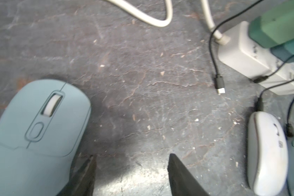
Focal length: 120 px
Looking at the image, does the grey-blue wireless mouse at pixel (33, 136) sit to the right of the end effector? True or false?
false
